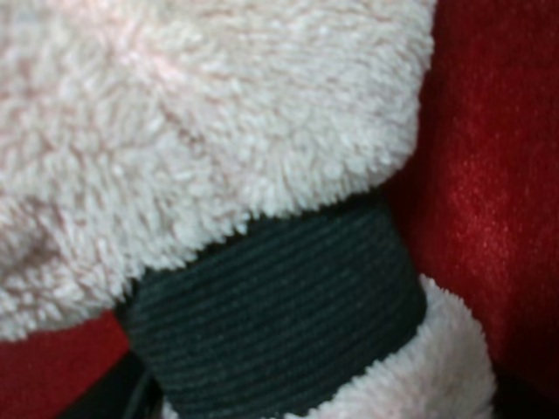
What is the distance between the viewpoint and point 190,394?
7.9cm

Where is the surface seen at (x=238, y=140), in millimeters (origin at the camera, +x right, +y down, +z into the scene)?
(-6, -9, 72)

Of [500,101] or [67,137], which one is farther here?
[500,101]

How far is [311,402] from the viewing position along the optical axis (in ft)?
0.254

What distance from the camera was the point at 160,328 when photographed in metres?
0.077

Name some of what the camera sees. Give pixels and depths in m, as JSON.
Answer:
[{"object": "towel", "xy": [202, 132], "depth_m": 0.072}]

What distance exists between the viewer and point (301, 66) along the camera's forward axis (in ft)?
0.245

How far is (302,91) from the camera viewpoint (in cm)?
7.4

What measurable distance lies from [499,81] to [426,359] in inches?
3.01

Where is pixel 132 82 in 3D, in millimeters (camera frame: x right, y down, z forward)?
(-20, -17, 70)

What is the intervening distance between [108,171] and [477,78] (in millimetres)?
93

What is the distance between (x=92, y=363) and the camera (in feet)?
0.475

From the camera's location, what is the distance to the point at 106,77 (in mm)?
69

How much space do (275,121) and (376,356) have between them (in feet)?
0.125

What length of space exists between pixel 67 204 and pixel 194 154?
0.69 inches

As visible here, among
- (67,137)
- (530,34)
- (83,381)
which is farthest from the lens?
(83,381)

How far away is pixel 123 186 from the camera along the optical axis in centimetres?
7.1

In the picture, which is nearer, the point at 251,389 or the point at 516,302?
the point at 251,389
